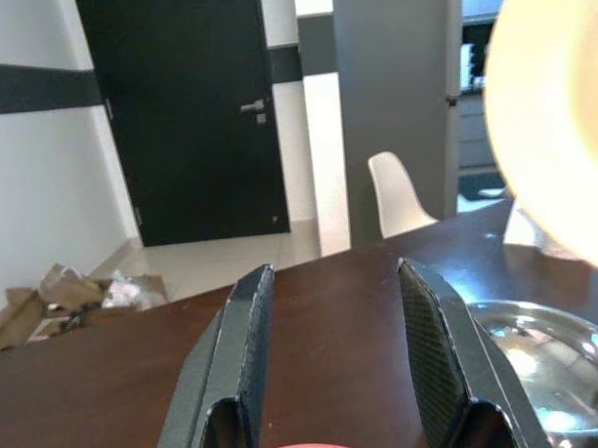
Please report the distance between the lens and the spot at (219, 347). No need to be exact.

Somewhere near 3 in.

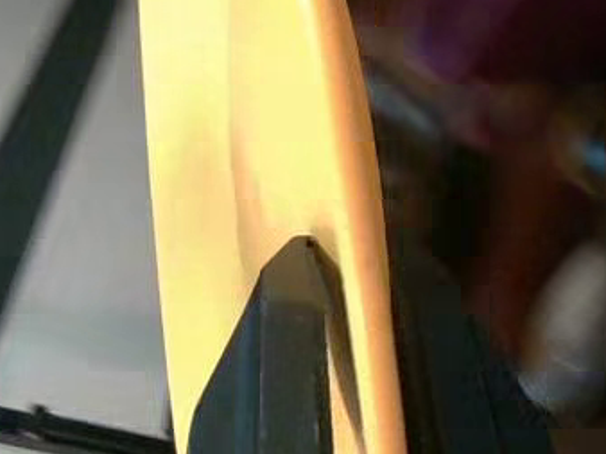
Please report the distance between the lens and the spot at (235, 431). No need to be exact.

Somewhere near 3 in.

